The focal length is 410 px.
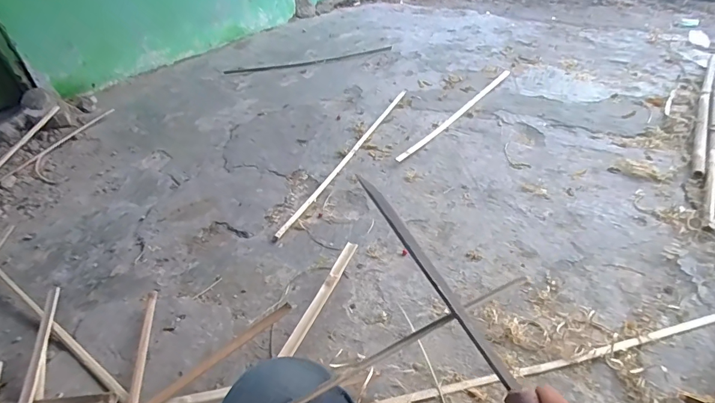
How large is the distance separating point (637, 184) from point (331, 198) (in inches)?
39.39

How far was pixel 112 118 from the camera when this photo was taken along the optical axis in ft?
6.823

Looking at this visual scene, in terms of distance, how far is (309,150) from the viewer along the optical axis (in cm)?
162.5

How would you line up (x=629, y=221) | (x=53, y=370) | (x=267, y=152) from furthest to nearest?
(x=267, y=152), (x=629, y=221), (x=53, y=370)

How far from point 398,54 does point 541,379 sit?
2.169m

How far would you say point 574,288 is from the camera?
1.016 metres

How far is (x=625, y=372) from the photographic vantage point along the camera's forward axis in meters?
0.835

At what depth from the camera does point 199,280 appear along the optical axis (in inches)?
43.88

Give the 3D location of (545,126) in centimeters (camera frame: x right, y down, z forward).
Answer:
(77.5, -30.9, 167.7)

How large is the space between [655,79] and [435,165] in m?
1.319

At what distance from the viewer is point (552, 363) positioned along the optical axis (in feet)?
2.809

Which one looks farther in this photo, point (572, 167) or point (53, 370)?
point (572, 167)

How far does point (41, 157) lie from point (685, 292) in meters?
2.304

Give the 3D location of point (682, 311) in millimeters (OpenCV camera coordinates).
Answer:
(752, 255, 941)

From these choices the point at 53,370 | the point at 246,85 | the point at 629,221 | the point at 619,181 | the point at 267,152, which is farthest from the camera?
the point at 246,85

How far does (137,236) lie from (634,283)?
1.426 metres

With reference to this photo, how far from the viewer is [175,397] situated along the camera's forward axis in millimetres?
832

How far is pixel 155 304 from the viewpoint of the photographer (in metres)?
1.030

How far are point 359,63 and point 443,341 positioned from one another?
1.943 m

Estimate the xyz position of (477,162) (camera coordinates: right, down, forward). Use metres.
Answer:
(0.439, -0.144, 1.488)

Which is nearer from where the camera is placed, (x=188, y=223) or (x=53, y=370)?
(x=53, y=370)

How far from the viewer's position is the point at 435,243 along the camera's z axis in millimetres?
1160

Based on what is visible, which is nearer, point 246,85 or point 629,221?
point 629,221
